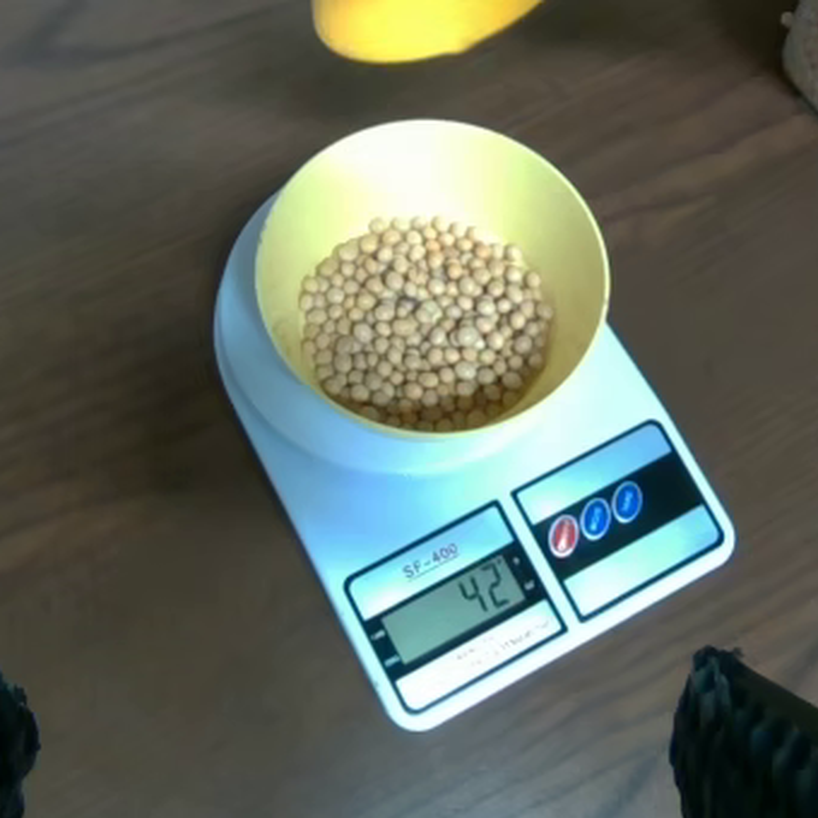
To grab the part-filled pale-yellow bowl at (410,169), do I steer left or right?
right
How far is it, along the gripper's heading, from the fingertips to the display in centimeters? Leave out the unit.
16.7
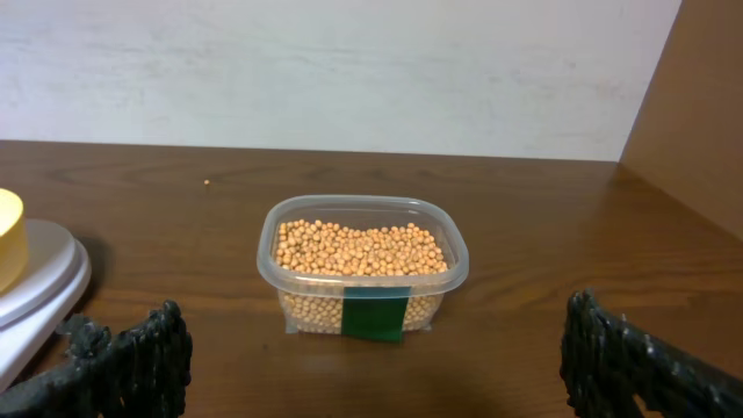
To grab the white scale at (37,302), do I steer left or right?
left
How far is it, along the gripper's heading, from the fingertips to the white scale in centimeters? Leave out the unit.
13.9
